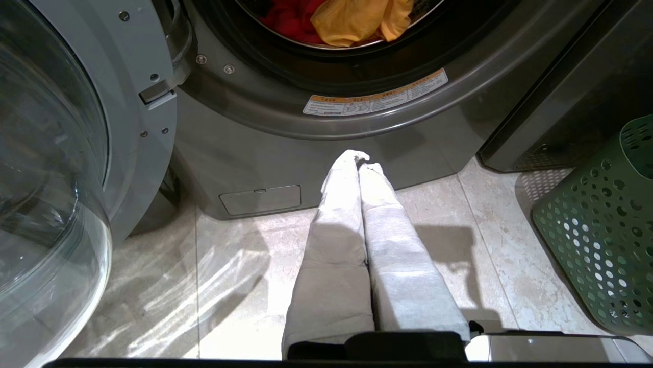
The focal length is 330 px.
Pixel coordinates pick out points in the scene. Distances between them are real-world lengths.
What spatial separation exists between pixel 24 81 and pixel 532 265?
854 millimetres

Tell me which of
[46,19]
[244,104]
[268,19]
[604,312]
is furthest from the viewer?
[604,312]

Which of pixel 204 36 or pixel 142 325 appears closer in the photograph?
pixel 204 36

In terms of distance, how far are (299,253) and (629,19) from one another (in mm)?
659

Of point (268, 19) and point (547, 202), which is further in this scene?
point (547, 202)

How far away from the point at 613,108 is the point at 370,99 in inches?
19.10

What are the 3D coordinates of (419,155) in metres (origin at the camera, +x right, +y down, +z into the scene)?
(0.186, -0.065, 0.654)

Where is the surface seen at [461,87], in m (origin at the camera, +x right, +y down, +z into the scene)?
(0.213, -0.157, 0.512)

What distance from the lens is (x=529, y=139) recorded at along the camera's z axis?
2.270ft

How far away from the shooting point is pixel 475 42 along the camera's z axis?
0.466m

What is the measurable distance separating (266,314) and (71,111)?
534 millimetres

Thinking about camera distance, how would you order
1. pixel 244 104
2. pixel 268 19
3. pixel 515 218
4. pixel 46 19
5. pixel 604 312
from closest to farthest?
1. pixel 46 19
2. pixel 244 104
3. pixel 268 19
4. pixel 604 312
5. pixel 515 218

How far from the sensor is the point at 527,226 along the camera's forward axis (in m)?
0.758

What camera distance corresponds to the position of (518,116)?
66.3 cm

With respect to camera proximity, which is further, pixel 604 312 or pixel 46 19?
pixel 604 312

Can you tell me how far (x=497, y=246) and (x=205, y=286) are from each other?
642mm

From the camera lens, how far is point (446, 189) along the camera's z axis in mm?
796

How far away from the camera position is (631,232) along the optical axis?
0.524m

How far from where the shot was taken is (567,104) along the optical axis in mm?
591

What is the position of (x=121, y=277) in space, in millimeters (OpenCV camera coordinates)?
(-427, 187, 690)

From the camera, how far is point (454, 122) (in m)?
0.577

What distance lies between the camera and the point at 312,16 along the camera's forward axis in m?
0.503

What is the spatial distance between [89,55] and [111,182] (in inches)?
5.22
